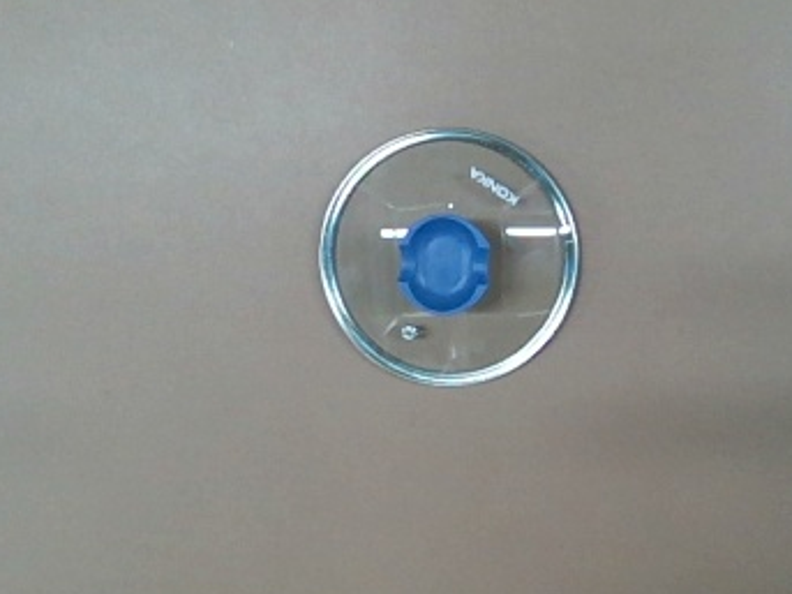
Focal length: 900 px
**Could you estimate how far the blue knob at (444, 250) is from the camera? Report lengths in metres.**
0.546 metres

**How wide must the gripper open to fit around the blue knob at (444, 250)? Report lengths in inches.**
2.1 inches

